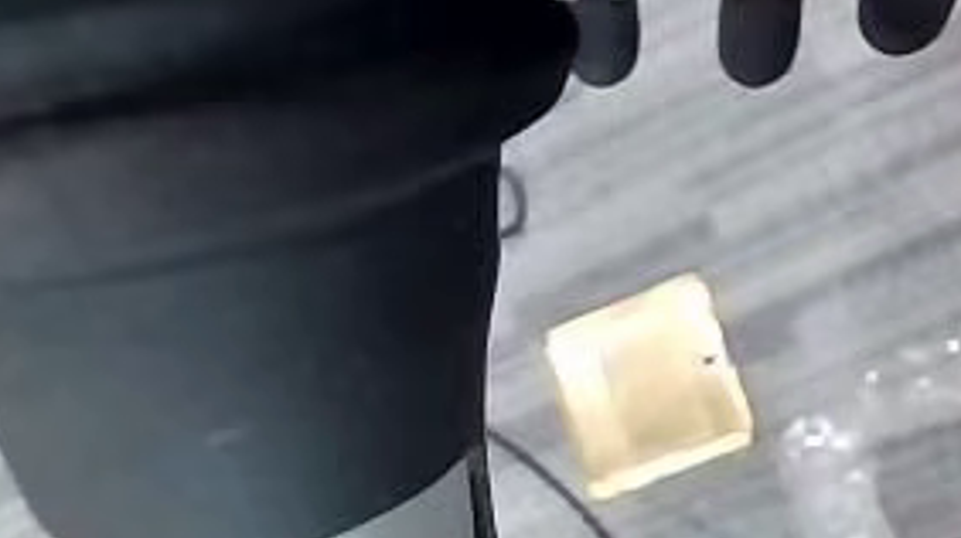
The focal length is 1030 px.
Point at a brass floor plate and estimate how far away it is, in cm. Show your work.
Location: (652, 393)
Opposite edges: (618, 302), (677, 472)
Span in the image = √((677 − 618)² + (472 − 302)²) = 180 px
True span ≈ 11.4 cm
Distance = focal length × true span ÷ span in the image = 1030 × 11.4 ÷ 180 = 65.2 cm
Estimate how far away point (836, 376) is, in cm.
60.4
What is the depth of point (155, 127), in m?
0.052
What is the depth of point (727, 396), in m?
0.625
